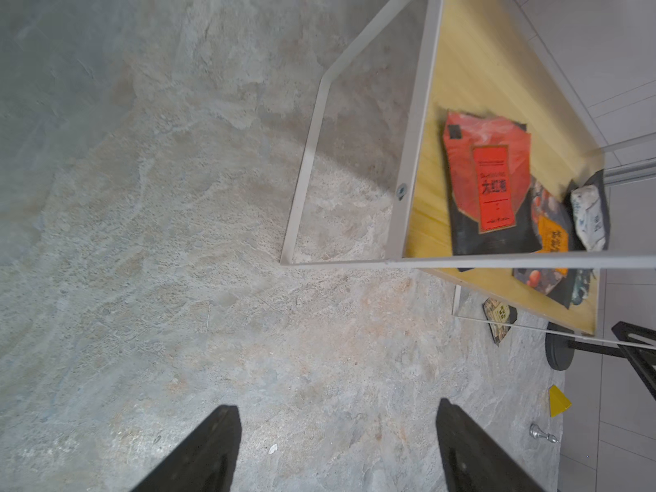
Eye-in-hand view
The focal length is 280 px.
Question: Is it the case that the spot at pixel (x=411, y=447) is closer to the camera than the spot at pixel (x=287, y=312)? Reply YES or NO.
Answer: NO.

Question: The spot at pixel (x=541, y=359) is how far from the camera, in millimetres?
Answer: 533

Question: Estimate depth: the spot at pixel (x=46, y=331). Give it in millimetres.
Answer: 189

Question: What's the depth to the spot at pixel (x=139, y=355), in millimetres?
Answer: 213

Question: How far from the camera would you say the spot at pixel (x=89, y=177) is, in millimetres?
Answer: 206

Question: What's the depth of the spot at pixel (x=99, y=63) in this frame, in millimetres?
Answer: 214

Question: how far between the spot at pixel (x=411, y=447) and the spot at pixel (x=287, y=312)
Give it in millimetres.
Answer: 249

Question: In three-dimensional space, how far apart are the spot at pixel (x=541, y=359) and the spot at pixel (x=89, y=177), in millimetres?
Answer: 739

